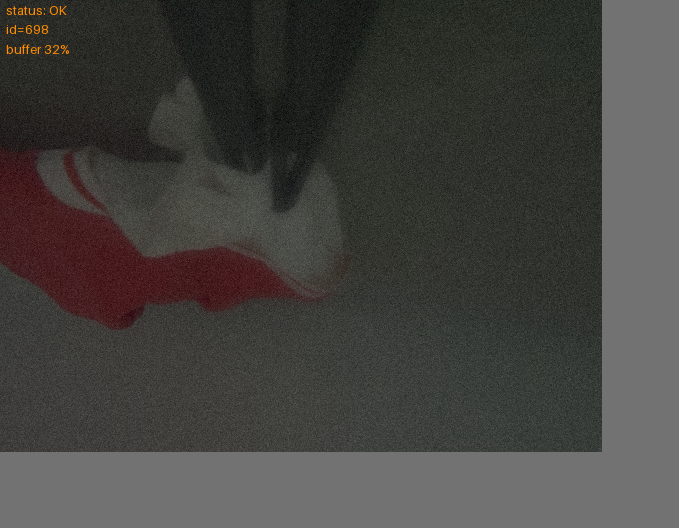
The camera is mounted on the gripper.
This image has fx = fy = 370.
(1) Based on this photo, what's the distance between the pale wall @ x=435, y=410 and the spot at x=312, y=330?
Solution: 11 cm
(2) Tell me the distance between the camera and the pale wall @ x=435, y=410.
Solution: 30 cm
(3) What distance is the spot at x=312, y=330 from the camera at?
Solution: 34 cm
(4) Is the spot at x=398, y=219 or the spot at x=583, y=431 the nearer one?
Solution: the spot at x=398, y=219
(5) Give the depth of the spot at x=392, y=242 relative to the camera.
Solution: 19 cm
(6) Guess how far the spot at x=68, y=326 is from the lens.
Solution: 31 cm
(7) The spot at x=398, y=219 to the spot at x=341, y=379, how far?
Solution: 19 cm
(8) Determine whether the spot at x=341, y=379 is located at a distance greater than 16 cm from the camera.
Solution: yes
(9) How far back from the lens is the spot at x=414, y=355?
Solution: 33 cm
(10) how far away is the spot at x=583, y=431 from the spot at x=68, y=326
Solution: 44 cm
